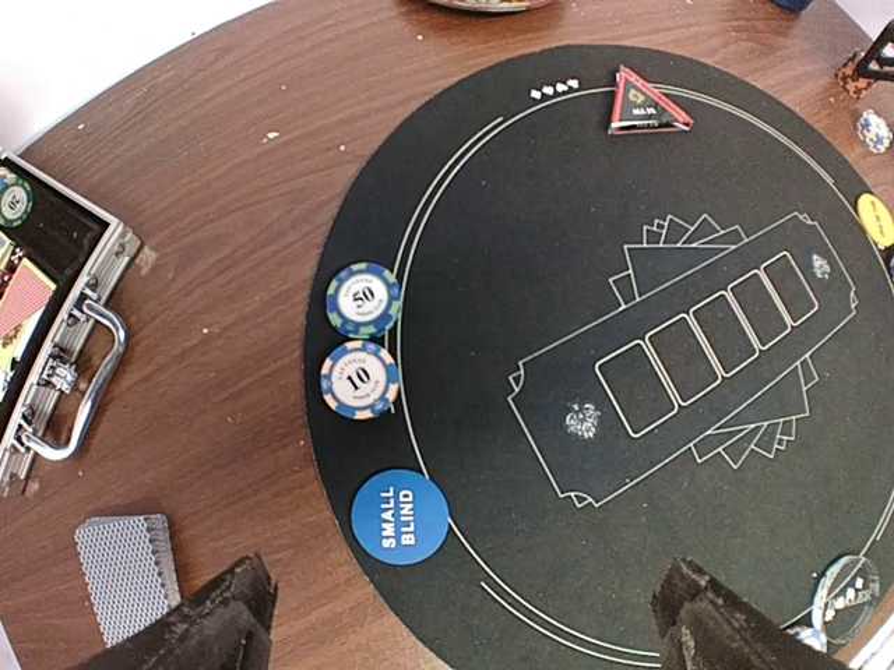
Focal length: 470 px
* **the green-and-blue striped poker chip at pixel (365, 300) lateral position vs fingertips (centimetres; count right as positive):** -5.2
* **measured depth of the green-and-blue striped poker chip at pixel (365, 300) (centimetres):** 24.2
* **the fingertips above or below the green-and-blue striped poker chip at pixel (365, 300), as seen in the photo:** below
